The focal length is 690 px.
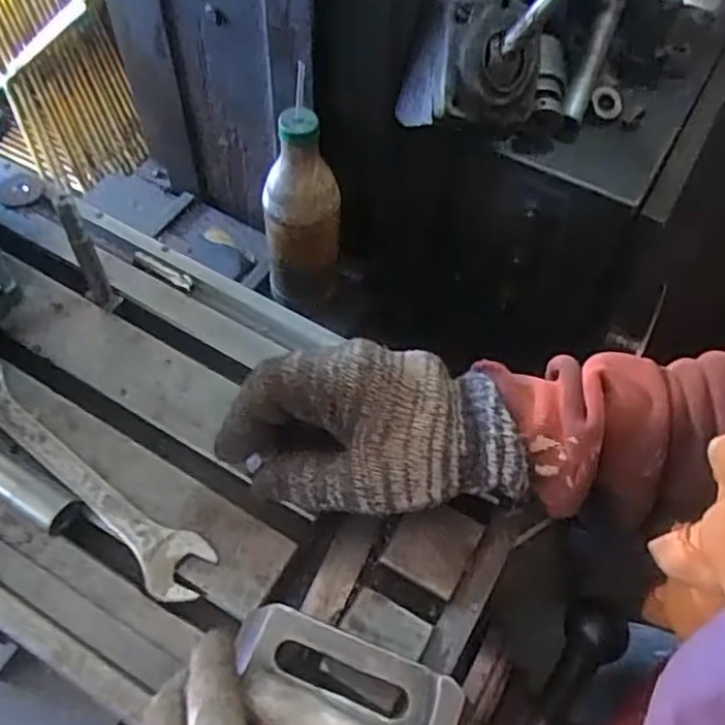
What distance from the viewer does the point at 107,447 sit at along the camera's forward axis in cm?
40.6

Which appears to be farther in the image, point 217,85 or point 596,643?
point 217,85

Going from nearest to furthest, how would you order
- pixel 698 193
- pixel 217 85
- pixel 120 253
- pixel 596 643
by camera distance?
pixel 596 643 < pixel 120 253 < pixel 217 85 < pixel 698 193

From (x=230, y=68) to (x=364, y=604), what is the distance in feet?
1.48

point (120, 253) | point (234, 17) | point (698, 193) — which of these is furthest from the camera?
point (698, 193)

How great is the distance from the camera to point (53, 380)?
1.408 ft

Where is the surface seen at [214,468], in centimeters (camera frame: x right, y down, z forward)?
(-8.8, 6.3, 40.7)

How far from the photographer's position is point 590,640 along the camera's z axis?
423mm

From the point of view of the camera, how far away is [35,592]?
0.36 m

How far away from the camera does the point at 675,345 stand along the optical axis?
1133 millimetres

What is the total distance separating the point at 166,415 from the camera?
42.3 cm

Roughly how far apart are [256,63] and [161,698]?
0.48 m

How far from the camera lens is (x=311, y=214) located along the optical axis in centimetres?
57.3

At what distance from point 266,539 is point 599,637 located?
21.5cm

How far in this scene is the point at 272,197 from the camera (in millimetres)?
569

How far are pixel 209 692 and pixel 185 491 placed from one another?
12.4 centimetres

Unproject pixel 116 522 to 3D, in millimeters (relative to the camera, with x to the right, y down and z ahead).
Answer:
(-136, 88, 379)

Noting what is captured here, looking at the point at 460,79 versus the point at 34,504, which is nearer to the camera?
the point at 34,504

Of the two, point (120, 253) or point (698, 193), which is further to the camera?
point (698, 193)

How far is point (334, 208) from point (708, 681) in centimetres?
45.1

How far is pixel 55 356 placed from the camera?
1.437ft

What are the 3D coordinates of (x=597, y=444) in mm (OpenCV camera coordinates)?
(117, 41, 341)

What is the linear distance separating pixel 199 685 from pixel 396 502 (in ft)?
0.41
